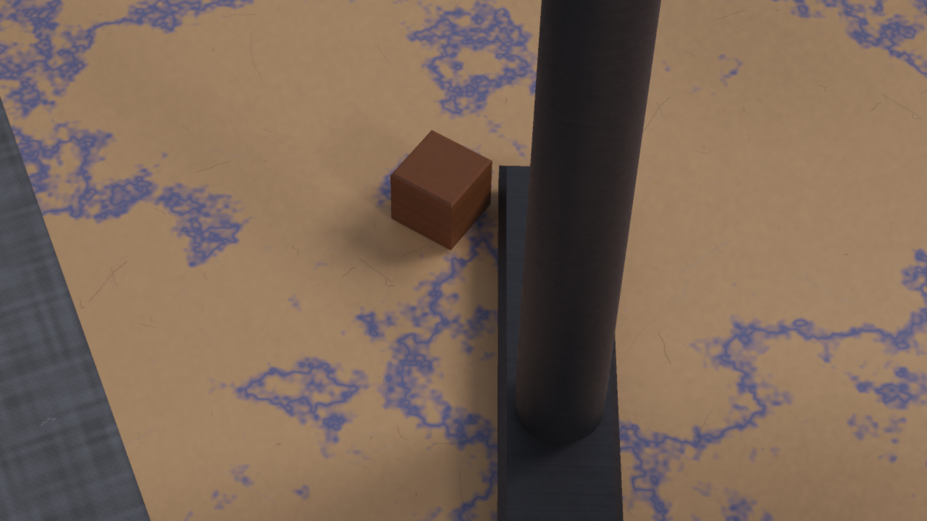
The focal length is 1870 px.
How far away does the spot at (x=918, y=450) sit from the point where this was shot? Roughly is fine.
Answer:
~47 cm
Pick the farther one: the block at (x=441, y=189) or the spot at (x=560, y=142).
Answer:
the block at (x=441, y=189)
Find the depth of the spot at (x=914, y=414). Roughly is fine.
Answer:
~48 cm
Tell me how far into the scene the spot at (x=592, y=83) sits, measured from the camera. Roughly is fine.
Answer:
~36 cm
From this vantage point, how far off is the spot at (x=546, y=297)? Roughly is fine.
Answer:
~41 cm
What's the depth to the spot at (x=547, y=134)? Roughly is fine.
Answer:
~37 cm
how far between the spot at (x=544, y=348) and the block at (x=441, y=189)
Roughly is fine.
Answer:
~8 cm
